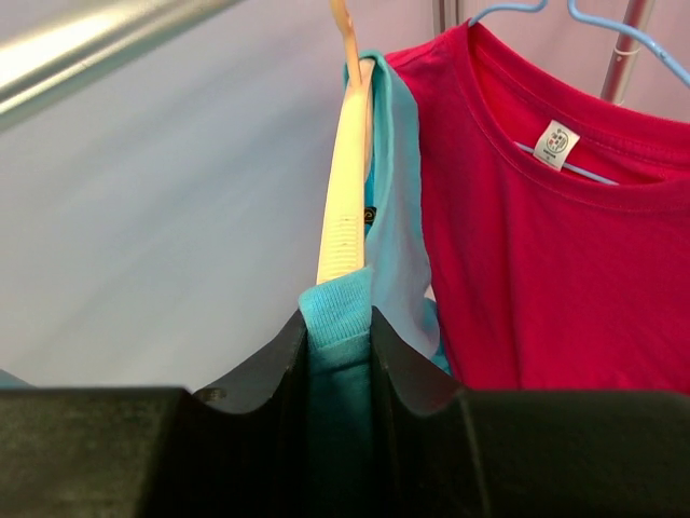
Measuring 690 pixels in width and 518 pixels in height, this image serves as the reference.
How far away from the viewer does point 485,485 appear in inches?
1.34

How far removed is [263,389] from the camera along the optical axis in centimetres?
7.8

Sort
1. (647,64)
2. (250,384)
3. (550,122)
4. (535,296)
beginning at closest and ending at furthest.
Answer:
(250,384), (550,122), (535,296), (647,64)

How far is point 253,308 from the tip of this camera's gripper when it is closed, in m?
0.43

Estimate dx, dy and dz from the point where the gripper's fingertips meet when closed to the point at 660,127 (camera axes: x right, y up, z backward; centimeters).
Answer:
(19.0, 10.0, -10.0)

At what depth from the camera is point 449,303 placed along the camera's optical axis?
0.46 meters

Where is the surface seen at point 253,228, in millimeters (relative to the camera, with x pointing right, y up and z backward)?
(-109, 41, -495)

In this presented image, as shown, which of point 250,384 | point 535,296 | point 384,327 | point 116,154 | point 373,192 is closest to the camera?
point 250,384

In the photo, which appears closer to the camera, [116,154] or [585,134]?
[585,134]

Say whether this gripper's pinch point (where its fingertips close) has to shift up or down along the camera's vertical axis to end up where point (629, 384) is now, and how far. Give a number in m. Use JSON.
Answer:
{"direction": "down", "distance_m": 0.088}

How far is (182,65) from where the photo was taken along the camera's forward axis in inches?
13.90

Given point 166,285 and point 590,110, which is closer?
point 590,110

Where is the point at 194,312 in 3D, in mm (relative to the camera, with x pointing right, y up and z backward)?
(-176, -57, -486)

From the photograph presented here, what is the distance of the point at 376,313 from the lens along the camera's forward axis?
134mm

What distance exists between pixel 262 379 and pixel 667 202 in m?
0.29

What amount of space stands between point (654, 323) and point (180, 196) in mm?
424

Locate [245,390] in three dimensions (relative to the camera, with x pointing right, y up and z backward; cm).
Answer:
(-1.9, -2.3, -7.7)

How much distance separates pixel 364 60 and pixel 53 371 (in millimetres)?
392

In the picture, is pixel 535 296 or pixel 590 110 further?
pixel 535 296

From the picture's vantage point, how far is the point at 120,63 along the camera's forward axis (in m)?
0.13

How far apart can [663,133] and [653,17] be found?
28.4 centimetres

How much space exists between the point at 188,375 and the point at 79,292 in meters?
0.19

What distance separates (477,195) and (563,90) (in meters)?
0.11

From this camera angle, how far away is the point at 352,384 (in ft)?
0.38

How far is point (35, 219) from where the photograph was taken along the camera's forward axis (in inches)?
12.79

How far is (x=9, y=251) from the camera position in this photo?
1.056 feet

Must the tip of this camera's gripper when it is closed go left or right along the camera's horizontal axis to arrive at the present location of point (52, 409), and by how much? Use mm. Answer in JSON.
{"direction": "left", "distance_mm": 22}
